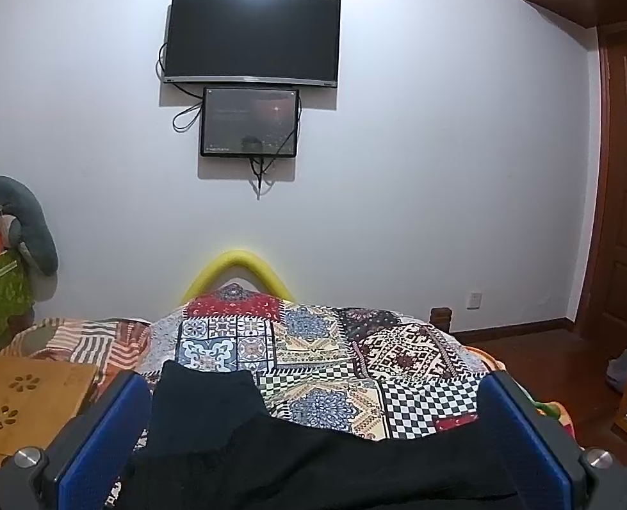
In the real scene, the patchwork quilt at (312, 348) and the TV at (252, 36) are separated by 1.23 meters, point to point.
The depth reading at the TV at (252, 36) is 1.39 meters.
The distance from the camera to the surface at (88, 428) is 0.08 meters.
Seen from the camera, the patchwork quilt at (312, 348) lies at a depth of 0.86 meters.
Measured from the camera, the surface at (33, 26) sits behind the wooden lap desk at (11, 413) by 0.65 meters.
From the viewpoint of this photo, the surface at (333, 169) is 1.68 meters away.
